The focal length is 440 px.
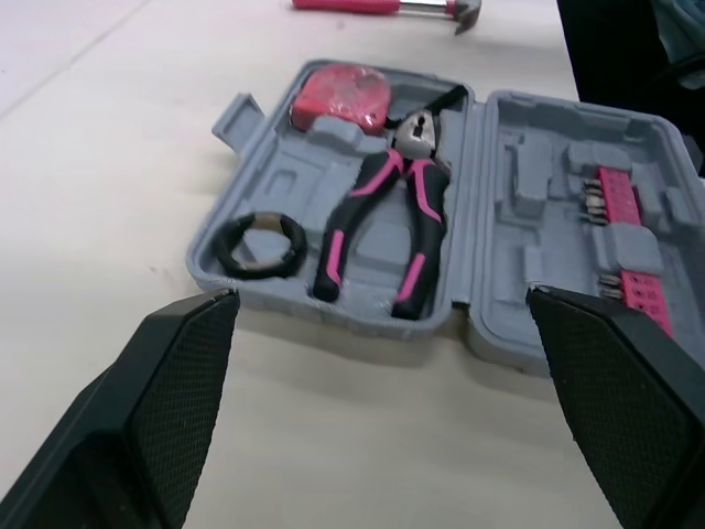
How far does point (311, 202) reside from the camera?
0.23 metres

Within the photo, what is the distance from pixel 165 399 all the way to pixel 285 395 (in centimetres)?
11.7

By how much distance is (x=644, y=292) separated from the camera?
18.8cm

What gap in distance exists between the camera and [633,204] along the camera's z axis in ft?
0.74

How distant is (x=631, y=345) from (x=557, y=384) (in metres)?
0.03

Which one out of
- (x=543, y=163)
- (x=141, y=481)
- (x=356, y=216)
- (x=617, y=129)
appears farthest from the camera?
(x=617, y=129)

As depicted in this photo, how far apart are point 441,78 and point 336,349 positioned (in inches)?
8.14

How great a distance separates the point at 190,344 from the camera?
0.07 meters

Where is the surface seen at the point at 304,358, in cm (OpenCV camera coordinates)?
(-2.0, 4.2, 18.8)

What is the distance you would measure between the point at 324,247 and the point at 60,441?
150 mm

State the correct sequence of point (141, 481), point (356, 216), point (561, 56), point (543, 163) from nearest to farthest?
1. point (141, 481)
2. point (356, 216)
3. point (543, 163)
4. point (561, 56)

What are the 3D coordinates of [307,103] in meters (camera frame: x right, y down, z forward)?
(-0.027, -0.101, 0.272)

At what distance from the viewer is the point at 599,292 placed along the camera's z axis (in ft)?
0.65

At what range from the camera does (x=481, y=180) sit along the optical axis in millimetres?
236

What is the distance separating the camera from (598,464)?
0.07 meters

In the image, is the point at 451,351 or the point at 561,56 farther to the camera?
the point at 561,56

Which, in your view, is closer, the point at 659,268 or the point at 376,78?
the point at 659,268

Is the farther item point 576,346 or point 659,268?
point 659,268

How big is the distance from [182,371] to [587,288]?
0.19m

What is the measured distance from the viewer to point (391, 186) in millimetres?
241

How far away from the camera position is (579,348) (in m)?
0.08

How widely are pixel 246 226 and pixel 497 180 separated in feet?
0.45

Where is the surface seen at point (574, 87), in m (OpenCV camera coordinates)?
(0.171, -0.133, 0.325)
